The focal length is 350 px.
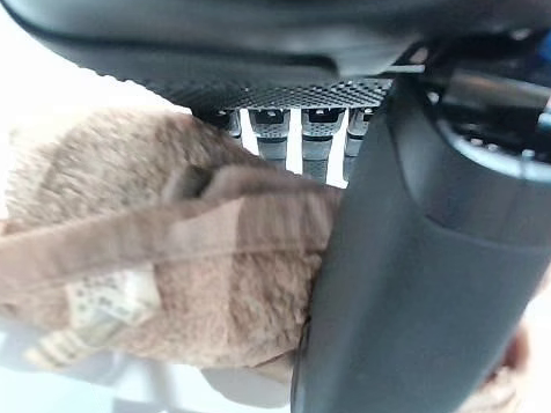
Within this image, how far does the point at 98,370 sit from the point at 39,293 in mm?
53

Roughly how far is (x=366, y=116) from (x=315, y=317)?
0.055 metres

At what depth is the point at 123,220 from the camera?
9.8 centimetres

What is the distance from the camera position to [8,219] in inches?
4.15

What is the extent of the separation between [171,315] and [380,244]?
0.064 metres

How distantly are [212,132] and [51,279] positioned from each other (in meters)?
0.059

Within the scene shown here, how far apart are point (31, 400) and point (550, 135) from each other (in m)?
0.159

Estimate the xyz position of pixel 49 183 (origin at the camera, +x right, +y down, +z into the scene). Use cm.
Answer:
(-6.4, -0.7, 10.4)

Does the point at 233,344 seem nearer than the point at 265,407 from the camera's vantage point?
Yes

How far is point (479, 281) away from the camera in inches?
2.36

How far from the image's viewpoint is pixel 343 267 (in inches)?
3.08

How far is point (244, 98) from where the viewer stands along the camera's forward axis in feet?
0.267

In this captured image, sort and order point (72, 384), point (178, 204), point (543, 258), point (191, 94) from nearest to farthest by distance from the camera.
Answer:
1. point (543, 258)
2. point (191, 94)
3. point (178, 204)
4. point (72, 384)

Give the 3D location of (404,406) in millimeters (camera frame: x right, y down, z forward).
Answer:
(29, 45, 80)

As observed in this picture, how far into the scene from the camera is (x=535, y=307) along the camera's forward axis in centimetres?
15.3

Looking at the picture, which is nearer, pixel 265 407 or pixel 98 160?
pixel 98 160

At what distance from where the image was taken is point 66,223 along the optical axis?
0.101 metres

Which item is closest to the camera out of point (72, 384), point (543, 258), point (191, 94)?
point (543, 258)

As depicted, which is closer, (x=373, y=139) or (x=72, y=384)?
(x=373, y=139)

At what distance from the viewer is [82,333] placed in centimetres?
10.1

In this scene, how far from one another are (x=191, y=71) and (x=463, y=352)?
0.074m

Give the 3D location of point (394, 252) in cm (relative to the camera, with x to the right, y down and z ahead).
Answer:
(2.1, 0.8, 6.3)

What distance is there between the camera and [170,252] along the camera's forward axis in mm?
97
